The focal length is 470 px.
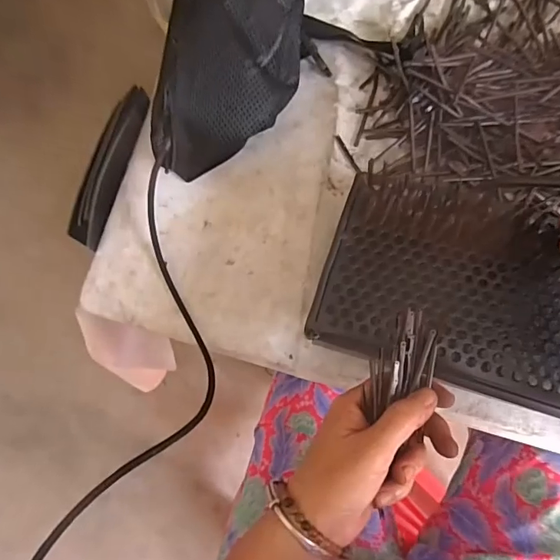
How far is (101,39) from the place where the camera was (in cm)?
134.1

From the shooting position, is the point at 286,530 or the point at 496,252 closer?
the point at 286,530

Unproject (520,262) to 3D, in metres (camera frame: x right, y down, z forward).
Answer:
(0.192, -0.014, 0.355)

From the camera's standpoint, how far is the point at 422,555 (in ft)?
1.444

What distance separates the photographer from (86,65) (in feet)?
4.360

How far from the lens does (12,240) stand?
3.778 ft

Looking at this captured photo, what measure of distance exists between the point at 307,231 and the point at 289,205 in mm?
34

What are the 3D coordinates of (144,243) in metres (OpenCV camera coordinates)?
(-0.125, -0.033, 0.459)

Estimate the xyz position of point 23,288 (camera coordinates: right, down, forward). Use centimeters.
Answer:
(-57.3, 2.2, 112.8)

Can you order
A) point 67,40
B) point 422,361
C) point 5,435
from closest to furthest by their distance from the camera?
point 422,361 → point 5,435 → point 67,40

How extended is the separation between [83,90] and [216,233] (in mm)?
1045

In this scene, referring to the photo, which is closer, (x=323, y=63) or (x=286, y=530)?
(x=286, y=530)

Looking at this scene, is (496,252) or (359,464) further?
(496,252)

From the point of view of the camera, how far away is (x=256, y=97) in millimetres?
439

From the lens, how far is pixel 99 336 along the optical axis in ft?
1.736

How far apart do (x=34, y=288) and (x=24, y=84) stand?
1.889 feet

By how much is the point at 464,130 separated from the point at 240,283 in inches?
10.51

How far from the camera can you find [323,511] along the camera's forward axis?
26.2 cm

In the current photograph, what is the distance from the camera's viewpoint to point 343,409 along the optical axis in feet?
0.972

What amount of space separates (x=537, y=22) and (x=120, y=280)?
50.1cm

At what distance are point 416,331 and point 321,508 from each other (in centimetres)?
12.8

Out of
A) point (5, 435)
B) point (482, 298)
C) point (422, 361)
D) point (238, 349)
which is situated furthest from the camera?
point (5, 435)

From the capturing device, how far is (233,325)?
439 mm
